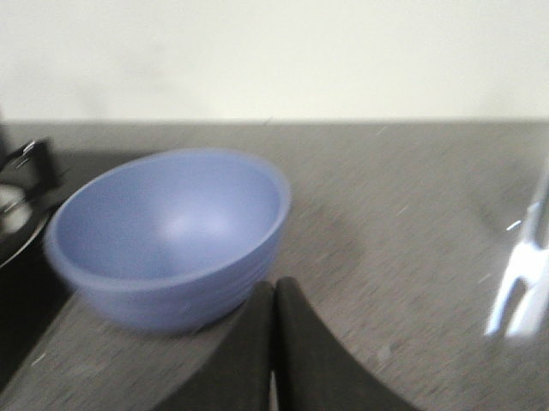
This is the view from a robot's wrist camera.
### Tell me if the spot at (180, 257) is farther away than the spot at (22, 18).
No.

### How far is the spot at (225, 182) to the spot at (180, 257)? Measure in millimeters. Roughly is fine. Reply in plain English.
approx 69 mm

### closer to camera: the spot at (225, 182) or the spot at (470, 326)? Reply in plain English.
It looks like the spot at (470, 326) is nearer.

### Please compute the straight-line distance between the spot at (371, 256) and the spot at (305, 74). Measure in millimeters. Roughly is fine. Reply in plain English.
Best guess: 283 mm.

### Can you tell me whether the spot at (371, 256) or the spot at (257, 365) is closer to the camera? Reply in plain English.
The spot at (257, 365).

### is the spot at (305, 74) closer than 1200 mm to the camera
Yes.

